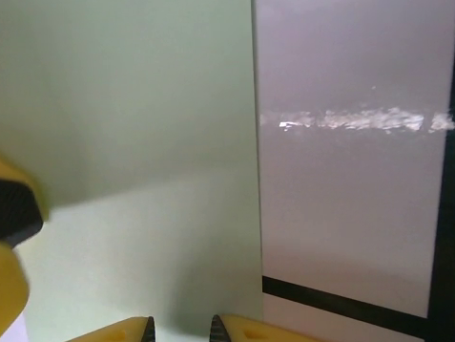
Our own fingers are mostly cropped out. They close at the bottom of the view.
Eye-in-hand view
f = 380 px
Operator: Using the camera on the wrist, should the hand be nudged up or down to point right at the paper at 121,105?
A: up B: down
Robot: A
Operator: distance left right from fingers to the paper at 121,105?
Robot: 0.7 inches to the left
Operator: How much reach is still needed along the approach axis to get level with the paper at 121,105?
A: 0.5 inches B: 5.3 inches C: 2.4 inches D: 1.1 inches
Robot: D
